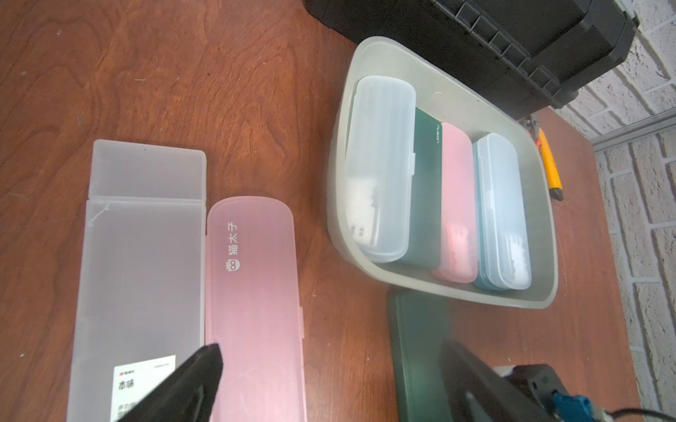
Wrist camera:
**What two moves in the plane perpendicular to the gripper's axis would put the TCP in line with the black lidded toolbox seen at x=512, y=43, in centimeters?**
Move the gripper 22.0 cm right and 13.6 cm up.

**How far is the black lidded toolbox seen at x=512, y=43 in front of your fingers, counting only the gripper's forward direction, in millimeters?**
287 mm along the approach axis.

